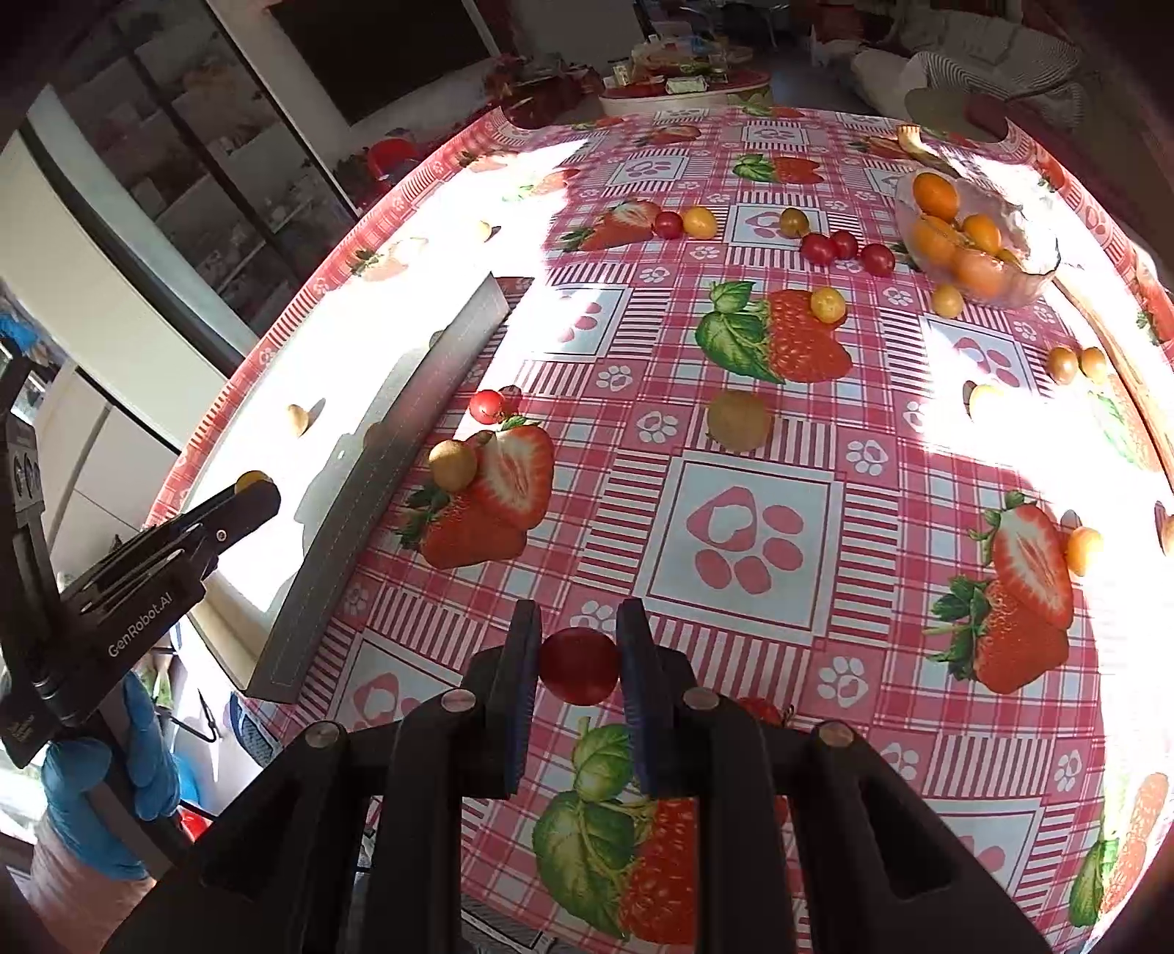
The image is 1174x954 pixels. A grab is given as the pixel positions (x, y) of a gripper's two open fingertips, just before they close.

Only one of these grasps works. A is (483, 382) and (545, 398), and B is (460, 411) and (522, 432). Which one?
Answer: B

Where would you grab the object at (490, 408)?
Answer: [[458, 415], [533, 413]]

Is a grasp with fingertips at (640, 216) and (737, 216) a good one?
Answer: No

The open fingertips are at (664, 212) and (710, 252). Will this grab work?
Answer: Yes

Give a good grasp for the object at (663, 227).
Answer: [[635, 231], [738, 230]]

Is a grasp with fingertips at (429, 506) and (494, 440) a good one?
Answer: Yes

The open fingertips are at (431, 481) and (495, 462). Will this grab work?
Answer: Yes

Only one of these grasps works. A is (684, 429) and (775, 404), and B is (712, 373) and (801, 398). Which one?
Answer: A

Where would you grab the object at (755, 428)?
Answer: [[692, 492], [768, 378]]

